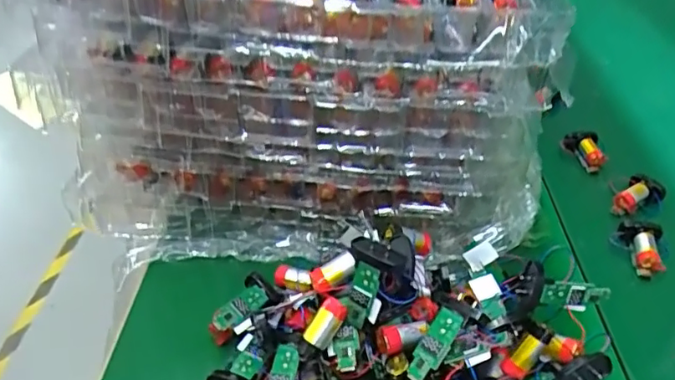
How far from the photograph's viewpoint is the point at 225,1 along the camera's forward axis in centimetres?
27.8

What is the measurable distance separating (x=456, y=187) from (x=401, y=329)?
0.105 metres

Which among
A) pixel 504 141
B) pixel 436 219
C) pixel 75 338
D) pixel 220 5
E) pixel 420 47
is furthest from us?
pixel 75 338

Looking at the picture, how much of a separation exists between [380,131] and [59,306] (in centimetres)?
122.7

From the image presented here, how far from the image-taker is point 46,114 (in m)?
0.353

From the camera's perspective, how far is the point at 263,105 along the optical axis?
343 millimetres

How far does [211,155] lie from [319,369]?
0.524 feet

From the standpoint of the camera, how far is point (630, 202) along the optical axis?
1.640 feet

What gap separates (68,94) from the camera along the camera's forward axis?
34.6 cm

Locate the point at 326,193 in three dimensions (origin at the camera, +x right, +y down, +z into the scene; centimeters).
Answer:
(-0.9, 0.3, 44.5)

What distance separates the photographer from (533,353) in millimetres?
337

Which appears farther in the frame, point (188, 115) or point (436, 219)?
point (436, 219)

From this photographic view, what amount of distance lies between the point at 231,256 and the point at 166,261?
4.9 cm

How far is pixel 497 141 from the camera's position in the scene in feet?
1.137

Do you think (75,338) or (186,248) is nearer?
(186,248)

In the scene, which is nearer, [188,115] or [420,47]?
[420,47]

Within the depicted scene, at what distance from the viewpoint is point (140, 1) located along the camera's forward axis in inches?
11.86

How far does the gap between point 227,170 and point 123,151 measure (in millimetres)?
77

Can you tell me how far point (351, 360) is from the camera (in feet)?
1.048

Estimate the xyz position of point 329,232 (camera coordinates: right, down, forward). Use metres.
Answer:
(-0.006, 0.032, 0.428)

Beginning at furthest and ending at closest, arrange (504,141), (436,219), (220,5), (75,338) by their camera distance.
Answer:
(75,338)
(436,219)
(504,141)
(220,5)

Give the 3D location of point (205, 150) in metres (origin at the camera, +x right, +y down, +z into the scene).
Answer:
(-0.087, -0.026, 0.365)

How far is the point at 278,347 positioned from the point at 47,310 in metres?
1.199
